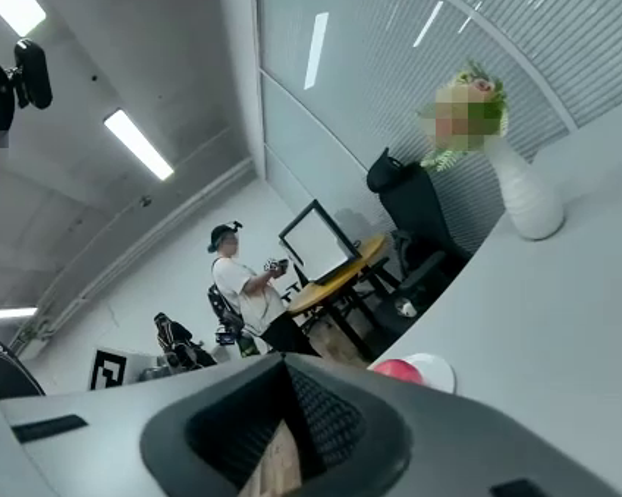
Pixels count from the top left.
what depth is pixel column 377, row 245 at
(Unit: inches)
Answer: about 60.8 inches
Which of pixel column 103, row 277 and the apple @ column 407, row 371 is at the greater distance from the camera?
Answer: pixel column 103, row 277
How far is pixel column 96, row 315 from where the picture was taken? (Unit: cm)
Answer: about 312.2 centimeters
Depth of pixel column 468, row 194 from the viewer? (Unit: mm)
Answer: about 985 millimeters
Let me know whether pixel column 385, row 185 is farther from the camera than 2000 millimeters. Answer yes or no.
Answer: no
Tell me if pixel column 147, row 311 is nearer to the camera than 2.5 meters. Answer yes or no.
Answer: no
